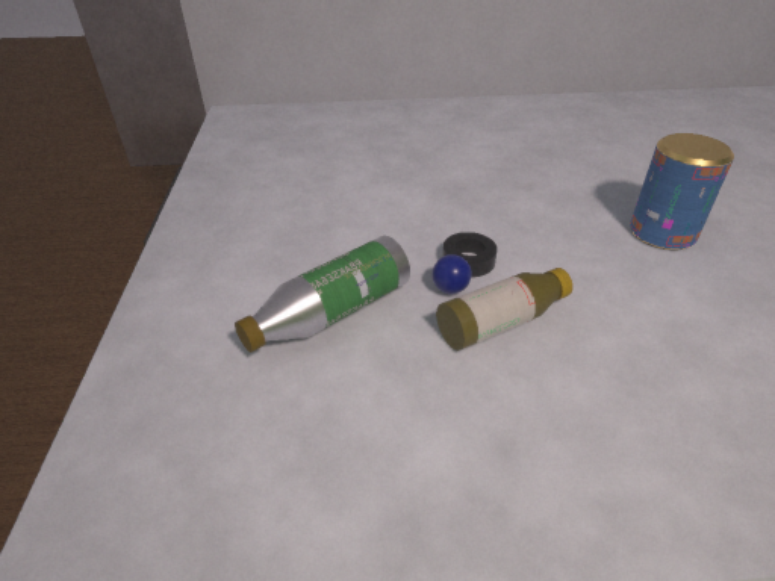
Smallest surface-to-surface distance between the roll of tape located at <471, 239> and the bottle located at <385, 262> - 6 centimeters
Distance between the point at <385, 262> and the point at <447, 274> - 6 centimeters
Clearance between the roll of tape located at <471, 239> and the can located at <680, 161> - 17 centimeters
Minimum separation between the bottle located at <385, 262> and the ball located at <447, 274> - 2 centimeters
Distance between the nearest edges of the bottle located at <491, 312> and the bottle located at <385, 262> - 5 centimeters
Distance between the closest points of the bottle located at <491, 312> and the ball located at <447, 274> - 2 centimeters
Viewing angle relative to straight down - 50°
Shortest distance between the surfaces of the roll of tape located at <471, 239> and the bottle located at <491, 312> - 4 centimeters
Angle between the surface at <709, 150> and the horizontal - 0°
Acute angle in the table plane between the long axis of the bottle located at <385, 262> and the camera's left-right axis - 40°
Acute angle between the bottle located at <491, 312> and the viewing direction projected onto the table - 62°
